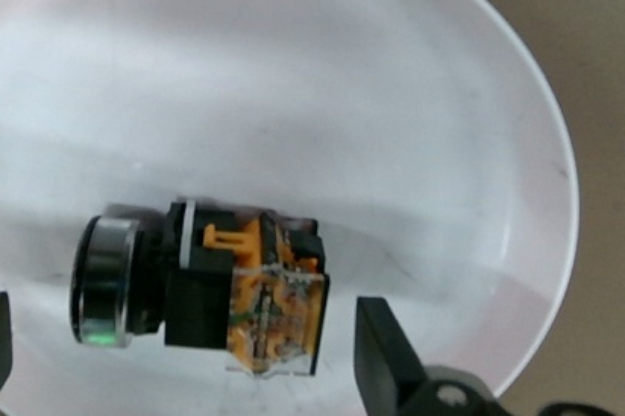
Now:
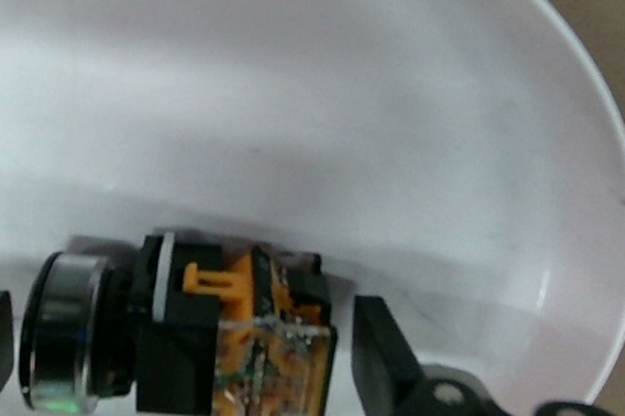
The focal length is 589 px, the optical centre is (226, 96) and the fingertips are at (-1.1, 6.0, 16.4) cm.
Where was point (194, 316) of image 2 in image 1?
[213, 264]
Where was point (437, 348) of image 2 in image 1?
[417, 300]
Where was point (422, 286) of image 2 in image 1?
[402, 247]
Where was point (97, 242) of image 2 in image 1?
[130, 208]
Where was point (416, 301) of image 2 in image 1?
[398, 261]
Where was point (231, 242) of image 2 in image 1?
[242, 209]
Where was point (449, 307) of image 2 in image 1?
[425, 266]
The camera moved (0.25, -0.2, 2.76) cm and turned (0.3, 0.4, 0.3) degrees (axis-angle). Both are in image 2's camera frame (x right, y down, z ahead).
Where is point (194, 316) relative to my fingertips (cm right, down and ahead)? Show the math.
In image 1: (213, 264)
Lens distortion: small
Without the rotation = (213, 264) rotated by (-0.3, -0.4, -0.3) degrees = (210, 267)
Disparity in y = 267 - 316 = -49 px
Pixels from centre = 267 - 96 = 171 px
Depth = (focal length * move down - pixels from centre * move ahead) / disparity = (589 * (-0.2) - 171 * 2.76) / (-49) = (-117.8 - 471.96) / (-49) = -589.76 / (-49) = 12.0 cm
Right of the camera = (x - centre x) * depth / focal length = (194 - 226) * 12.0 / 589 = -0.7 cm
Down from the camera = (y - centre y) * depth / focal length = (316 - 96) * 12.0 / 589 = 4.5 cm
From the fingertips = (right, down, depth) - fingertips = (-0.7, 4.5, 12.0) - (-1.1, 6.0, 16.4) = (0.4, -1.5, -4.4) cm
If I closed now, would that point be between the fingertips? no
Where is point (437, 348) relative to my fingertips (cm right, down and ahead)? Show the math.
In image 1: (417, 300)
Lens distortion: small
Without the rotation = (417, 300) rotated by (-0.3, -0.4, -0.3) degrees = (414, 302)
Disparity in y = 302 - 348 = -46 px
Pixels from centre = 302 - 96 = 206 px
Depth = (focal length * move down - pixels from centre * move ahead) / disparity = (589 * (-0.2) - 206 * 2.76) / (-46) = (-117.8 - 568.56) / (-46) = -686.36 / (-46) = 14.9 cm
Right of the camera = (x - centre x) * depth / focal length = (437 - 226) * 14.9 / 589 = 5.3 cm
Down from the camera = (y - centre y) * depth / focal length = (348 - 96) * 14.9 / 589 = 6.4 cm
From the fingertips = (right, down, depth) - fingertips = (5.3, 6.4, 14.9) - (-1.1, 6.0, 16.4) = (6.4, 0.4, -1.5) cm
If I closed now, would that point be between the fingertips? no
